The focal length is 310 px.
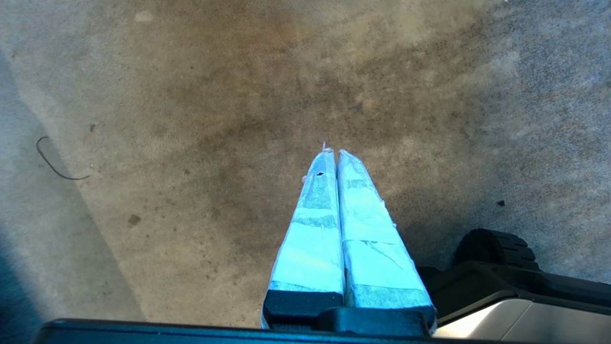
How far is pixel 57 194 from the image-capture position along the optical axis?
1.820 feet

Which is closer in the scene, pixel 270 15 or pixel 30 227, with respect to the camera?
pixel 270 15

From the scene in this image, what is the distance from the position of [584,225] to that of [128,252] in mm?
835

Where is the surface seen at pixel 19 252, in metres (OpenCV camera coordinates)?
(-0.534, 0.144, 0.582)

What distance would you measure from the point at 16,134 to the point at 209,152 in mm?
330

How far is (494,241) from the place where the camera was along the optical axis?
1.549 ft

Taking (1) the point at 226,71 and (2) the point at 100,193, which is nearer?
(1) the point at 226,71

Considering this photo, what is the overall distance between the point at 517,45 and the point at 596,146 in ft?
0.743

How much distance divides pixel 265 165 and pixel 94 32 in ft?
1.109

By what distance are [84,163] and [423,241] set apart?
2.025 ft

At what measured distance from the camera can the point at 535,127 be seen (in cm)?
52.2

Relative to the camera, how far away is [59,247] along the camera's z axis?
1.900 feet

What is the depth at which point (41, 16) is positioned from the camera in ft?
1.589

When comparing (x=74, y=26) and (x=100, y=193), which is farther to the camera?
(x=100, y=193)

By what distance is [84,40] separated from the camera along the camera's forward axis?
492 millimetres

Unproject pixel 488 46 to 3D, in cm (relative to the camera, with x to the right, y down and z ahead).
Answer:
(29.0, -20.5, 49.3)

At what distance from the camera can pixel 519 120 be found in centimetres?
52.0

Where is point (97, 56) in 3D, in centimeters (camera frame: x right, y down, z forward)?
(-33.3, -19.0, 49.8)

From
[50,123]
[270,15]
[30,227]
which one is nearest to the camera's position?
[270,15]

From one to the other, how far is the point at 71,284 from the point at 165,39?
493 millimetres

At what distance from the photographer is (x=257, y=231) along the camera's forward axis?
22.29 inches

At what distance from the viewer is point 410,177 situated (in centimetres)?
54.3

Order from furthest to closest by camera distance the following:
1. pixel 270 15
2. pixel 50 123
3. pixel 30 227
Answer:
pixel 30 227 > pixel 50 123 > pixel 270 15
